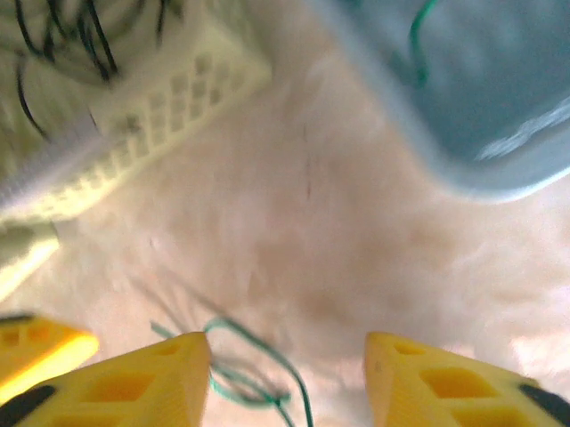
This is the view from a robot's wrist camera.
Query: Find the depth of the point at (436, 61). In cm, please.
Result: 16.3cm
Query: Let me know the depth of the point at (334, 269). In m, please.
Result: 0.193m
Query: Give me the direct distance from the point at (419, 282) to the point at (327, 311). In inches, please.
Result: 2.1in
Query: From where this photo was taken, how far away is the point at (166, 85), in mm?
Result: 136mm
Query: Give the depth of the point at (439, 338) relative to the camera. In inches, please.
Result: 6.9in
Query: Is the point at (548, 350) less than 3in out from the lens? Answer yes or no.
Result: No
